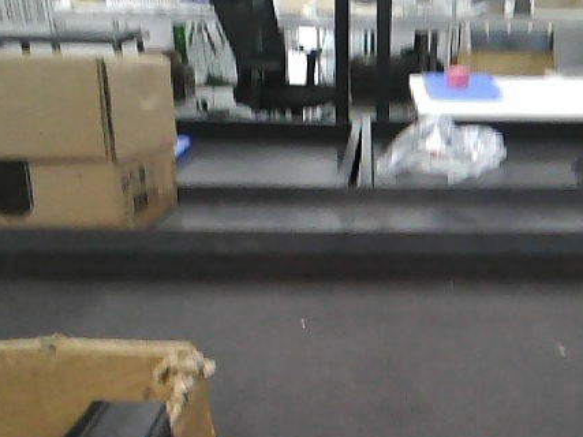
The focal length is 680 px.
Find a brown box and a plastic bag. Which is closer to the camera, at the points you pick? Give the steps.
Brown box: pixel (83, 126), depth ≈ 85.6 cm
Plastic bag: pixel (436, 146), depth ≈ 164.4 cm
Compare the depths: 85.6 < 164.4
Closer: brown box
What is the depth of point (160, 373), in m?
0.413
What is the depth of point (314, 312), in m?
0.855
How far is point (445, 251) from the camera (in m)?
0.915
